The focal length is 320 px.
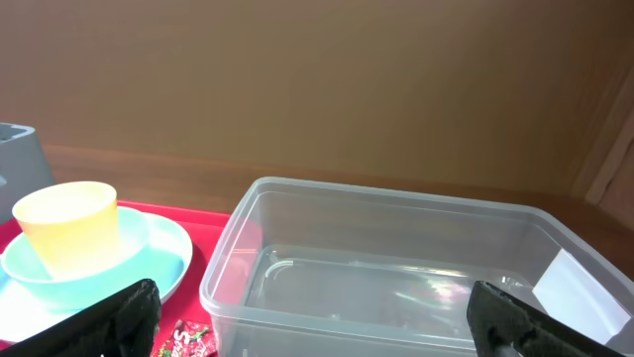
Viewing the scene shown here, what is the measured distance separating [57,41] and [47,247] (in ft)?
1.472

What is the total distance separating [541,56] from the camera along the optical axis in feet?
1.711

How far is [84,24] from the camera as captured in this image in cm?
52.9

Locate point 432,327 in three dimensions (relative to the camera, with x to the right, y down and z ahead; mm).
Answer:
(115, 145, 309)

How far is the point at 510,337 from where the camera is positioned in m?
0.075

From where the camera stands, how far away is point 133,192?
19.30 inches

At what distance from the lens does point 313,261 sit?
378 mm

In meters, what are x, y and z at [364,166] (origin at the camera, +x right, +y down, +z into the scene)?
(0.097, -0.022, 0.620)

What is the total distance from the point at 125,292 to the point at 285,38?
0.514 meters

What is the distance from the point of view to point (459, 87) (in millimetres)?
549

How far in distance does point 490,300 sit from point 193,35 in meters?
0.575

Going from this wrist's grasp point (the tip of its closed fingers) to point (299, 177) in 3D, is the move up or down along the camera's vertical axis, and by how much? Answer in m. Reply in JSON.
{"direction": "up", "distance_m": 0.036}

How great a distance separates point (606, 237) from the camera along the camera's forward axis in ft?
1.628

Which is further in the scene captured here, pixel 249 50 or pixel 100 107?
pixel 100 107

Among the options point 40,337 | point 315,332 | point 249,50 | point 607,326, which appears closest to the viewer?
point 40,337

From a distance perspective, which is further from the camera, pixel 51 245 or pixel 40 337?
pixel 51 245

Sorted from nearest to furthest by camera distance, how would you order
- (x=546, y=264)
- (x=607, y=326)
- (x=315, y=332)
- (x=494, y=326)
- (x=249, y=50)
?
(x=494, y=326)
(x=315, y=332)
(x=607, y=326)
(x=546, y=264)
(x=249, y=50)

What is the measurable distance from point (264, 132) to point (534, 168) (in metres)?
0.516

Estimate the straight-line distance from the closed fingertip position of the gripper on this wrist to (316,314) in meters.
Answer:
0.240

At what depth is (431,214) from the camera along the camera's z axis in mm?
344

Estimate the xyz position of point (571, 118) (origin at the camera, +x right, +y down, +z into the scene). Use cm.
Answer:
(45.5, -10.4, 56.3)

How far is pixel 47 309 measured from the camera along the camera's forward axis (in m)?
0.287

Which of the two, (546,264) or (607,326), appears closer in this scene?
(607,326)

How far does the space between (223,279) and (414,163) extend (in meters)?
0.473

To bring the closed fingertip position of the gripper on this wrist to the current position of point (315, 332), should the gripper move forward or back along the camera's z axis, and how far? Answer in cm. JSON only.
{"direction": "forward", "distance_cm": 9.5}

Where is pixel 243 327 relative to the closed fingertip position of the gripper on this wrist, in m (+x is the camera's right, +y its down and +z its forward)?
(-0.043, 0.058, 0.103)

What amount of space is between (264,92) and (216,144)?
0.139m
